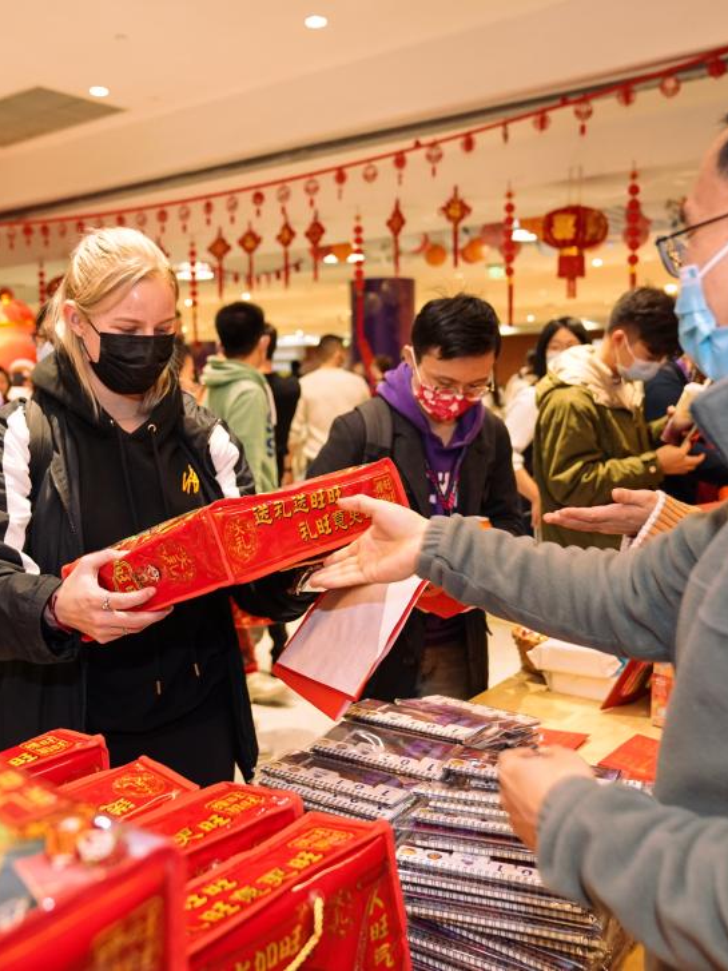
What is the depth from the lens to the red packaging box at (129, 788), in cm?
109.8
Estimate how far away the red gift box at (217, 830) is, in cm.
97.9
